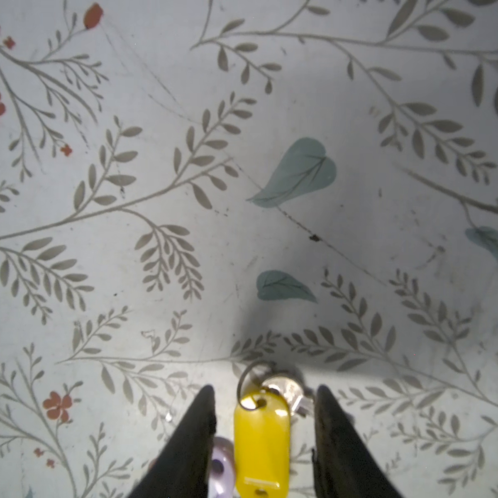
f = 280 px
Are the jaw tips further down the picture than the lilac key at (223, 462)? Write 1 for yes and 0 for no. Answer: 0
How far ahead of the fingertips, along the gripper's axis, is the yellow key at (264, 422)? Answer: about 5 mm
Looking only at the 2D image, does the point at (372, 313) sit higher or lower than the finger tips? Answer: higher
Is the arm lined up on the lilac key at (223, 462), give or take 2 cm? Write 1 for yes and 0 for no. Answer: 0
